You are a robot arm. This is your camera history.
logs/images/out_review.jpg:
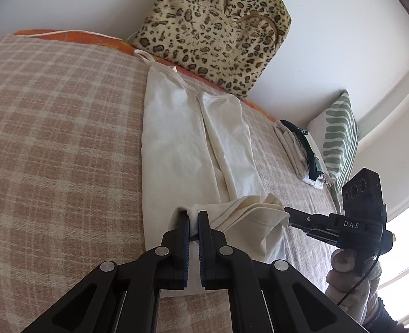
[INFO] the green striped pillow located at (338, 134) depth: 28 inches
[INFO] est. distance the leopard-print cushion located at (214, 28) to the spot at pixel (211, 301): 21 inches
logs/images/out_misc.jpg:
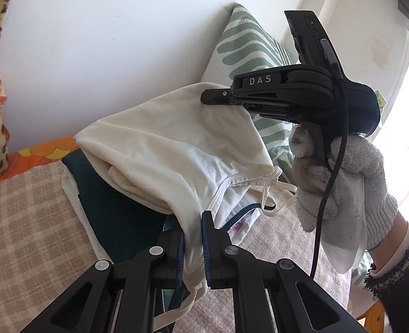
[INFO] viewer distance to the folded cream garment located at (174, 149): 6 inches
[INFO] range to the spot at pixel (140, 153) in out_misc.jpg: 5 inches
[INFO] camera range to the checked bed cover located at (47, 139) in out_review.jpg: 5 inches
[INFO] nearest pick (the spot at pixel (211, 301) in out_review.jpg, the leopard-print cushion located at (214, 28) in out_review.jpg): The spot at pixel (211, 301) in out_review.jpg
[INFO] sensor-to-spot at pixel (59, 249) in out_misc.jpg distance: 5 inches
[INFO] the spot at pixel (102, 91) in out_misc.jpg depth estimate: 13 inches
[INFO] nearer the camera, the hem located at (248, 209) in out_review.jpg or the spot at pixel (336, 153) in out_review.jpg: The hem located at (248, 209) in out_review.jpg
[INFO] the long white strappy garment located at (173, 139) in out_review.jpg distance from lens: 8 inches
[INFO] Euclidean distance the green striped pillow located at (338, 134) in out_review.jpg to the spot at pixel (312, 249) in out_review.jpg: 28 inches
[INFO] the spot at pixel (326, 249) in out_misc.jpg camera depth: 5 inches
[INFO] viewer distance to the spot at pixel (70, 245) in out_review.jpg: 4 inches
